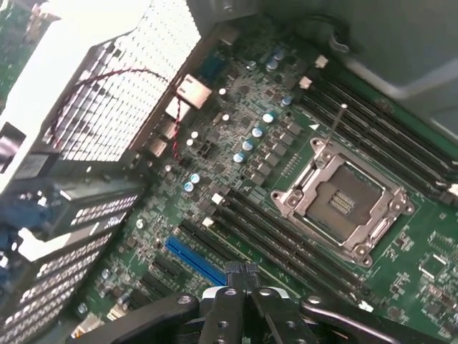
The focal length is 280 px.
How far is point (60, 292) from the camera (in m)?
0.22
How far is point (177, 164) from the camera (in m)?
0.25
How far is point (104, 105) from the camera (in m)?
0.16
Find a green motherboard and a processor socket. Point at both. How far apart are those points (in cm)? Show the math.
Green motherboard: pixel (409, 286), depth ≈ 23.4 cm
Processor socket: pixel (340, 202), depth ≈ 23.6 cm
Offset in the image plane ≈ 9.1 cm
Depth offset = 23.6 - 23.4 = 0.2 cm
Distance = √(offset in the image plane² + depth offset²) = √(9.1² + 0.2²) = 9.1 cm
